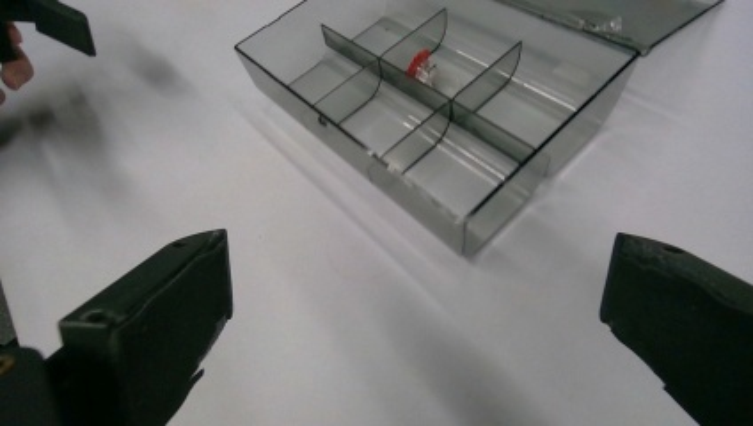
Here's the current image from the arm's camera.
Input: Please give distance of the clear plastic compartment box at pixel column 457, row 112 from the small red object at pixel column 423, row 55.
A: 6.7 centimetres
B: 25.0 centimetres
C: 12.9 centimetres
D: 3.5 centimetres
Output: A
